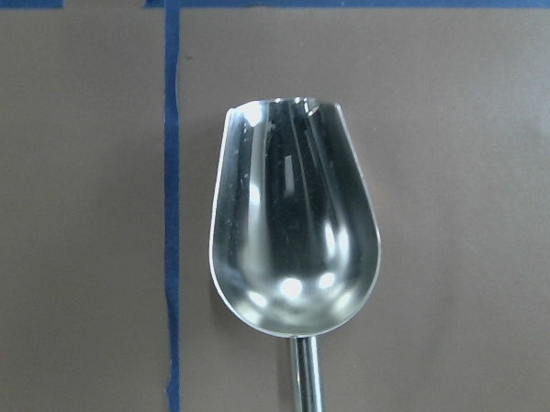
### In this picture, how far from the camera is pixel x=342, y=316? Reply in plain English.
Depth: 263mm.

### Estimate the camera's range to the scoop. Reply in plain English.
Approximately 267mm.

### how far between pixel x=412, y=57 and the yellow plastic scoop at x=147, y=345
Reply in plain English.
I can't see the yellow plastic scoop here.

